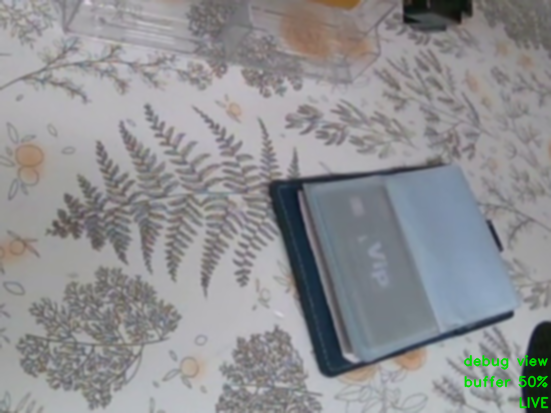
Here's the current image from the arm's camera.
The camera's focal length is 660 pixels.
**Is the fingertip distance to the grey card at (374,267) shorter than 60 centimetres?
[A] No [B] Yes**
B

